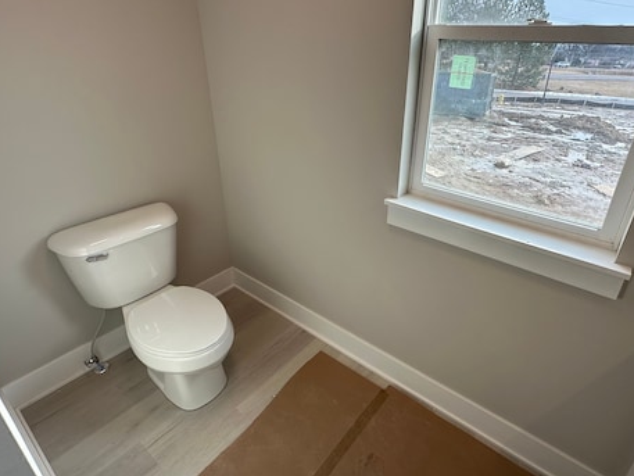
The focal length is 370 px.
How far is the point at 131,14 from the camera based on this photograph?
1.53m

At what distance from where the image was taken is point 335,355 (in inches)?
75.0

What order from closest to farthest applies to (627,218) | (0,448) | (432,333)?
1. (0,448)
2. (627,218)
3. (432,333)

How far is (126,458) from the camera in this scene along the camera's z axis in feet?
5.13

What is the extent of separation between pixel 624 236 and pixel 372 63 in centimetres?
92

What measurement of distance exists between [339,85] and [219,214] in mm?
1139

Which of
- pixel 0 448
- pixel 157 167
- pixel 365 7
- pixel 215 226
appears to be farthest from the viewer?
pixel 215 226

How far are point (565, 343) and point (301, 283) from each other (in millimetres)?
1215

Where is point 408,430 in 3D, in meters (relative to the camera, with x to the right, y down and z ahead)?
(0.38, 0.78, 1.55)

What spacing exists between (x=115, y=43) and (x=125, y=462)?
5.25 ft

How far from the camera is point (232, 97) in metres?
1.77

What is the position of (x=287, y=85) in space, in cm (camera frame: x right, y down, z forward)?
(-11, -62, 150)

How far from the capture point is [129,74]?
1.60 metres

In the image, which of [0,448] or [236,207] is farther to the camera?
[236,207]

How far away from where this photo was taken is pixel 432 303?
143 cm

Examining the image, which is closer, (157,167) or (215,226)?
(157,167)

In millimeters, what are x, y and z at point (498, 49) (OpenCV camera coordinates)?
(541, -560, 1009)

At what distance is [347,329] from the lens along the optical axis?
1860mm

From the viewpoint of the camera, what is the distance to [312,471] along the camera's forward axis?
1.45 m

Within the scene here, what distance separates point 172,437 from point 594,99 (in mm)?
1884

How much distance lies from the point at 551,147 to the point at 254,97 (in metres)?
1.21

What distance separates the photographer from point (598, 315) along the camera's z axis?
3.37ft

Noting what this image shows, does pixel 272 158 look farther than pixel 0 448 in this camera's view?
Yes
